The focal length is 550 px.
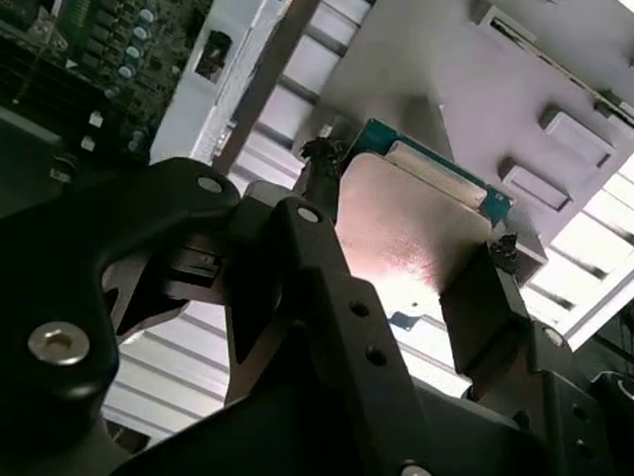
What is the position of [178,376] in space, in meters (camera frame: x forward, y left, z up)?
(0.554, 0.138, -0.139)

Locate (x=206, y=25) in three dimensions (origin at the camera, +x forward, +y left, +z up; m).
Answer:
(0.217, 0.042, 0.082)

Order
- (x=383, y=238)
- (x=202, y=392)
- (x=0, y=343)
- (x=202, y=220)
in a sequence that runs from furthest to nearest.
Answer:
(x=202, y=392) > (x=383, y=238) > (x=202, y=220) > (x=0, y=343)

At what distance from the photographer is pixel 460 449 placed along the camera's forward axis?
7.6 centimetres

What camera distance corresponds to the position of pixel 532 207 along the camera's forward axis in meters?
0.42

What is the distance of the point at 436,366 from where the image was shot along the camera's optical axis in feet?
1.70

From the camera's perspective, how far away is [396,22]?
0.36 metres

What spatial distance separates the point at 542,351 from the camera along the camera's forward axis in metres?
0.11

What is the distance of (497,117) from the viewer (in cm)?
38.7

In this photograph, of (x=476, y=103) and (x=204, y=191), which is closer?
(x=204, y=191)

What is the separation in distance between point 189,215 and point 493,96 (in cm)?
33.1

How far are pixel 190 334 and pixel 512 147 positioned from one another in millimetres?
333

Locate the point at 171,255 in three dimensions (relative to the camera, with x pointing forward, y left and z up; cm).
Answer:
(10.3, 2.7, -0.3)

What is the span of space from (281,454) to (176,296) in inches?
1.87

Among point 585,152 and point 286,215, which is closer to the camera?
point 286,215

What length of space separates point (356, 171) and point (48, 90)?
13.03 inches

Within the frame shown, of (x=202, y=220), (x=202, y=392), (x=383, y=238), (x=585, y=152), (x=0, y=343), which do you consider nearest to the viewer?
(x=0, y=343)

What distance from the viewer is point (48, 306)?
0.230 ft

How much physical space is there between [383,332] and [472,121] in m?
0.34

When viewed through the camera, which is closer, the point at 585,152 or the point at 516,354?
the point at 516,354

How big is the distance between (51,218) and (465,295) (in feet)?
0.33

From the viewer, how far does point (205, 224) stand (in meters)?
0.10

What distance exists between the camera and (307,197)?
12.5 centimetres
